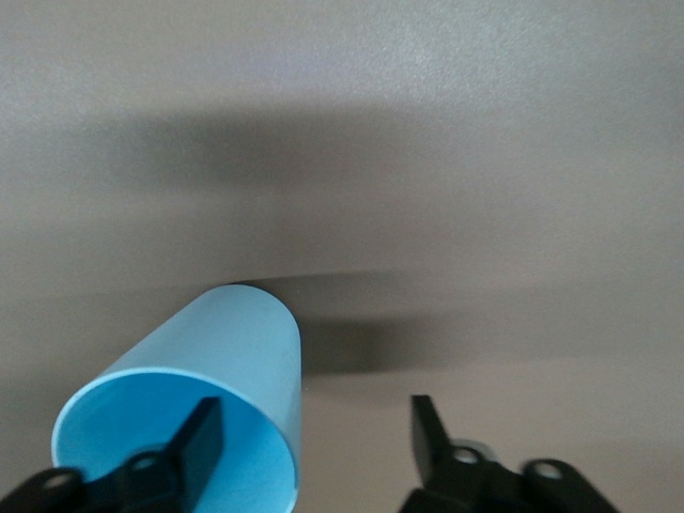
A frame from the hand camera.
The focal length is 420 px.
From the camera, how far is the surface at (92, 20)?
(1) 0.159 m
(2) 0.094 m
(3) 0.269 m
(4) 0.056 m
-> 1
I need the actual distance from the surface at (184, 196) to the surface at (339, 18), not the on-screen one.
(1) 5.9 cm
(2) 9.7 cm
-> 2
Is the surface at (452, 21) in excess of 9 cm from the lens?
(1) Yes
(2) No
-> 1
